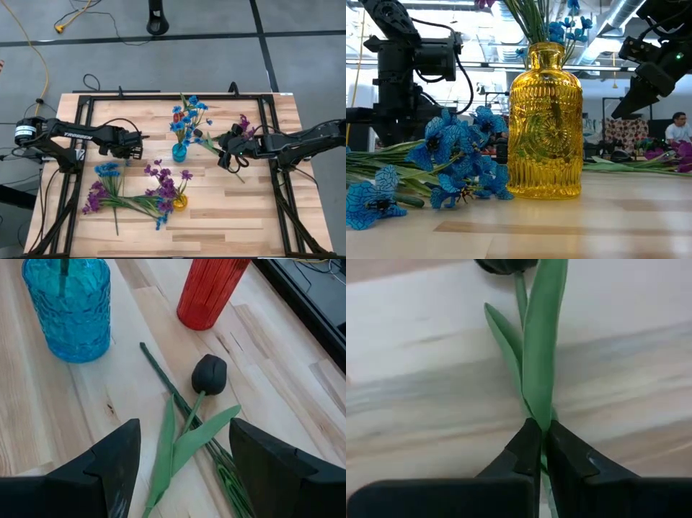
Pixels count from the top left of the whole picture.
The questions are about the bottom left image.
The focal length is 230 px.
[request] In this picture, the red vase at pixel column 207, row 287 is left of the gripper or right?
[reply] right
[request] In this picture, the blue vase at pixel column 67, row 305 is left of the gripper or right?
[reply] left
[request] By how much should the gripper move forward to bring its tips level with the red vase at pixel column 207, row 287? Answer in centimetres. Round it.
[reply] 17
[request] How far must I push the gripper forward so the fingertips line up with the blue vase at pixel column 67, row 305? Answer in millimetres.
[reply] 84
